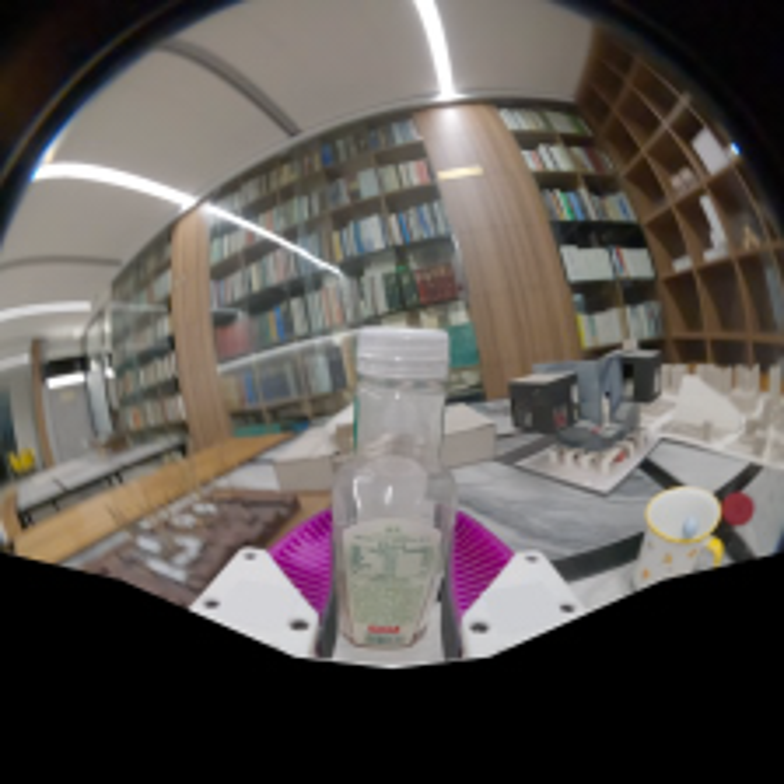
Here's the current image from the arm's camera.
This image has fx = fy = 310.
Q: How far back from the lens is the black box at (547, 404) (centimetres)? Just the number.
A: 49
